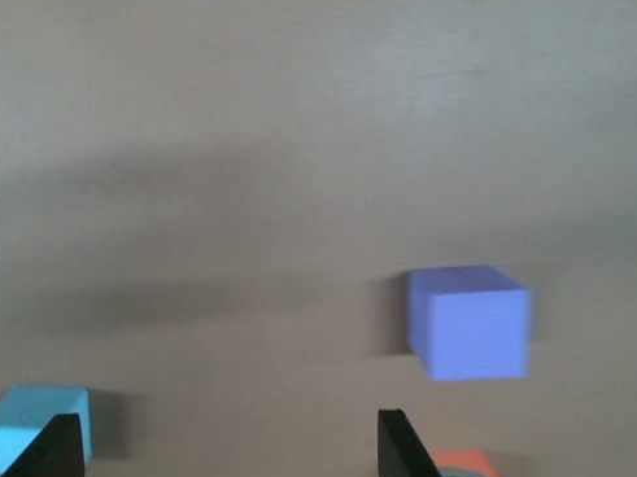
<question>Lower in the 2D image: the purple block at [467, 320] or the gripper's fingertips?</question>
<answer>The gripper's fingertips.</answer>
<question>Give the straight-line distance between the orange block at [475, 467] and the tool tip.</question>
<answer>315 millimetres.</answer>
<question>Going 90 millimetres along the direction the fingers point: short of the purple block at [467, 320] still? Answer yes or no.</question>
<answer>Yes.</answer>
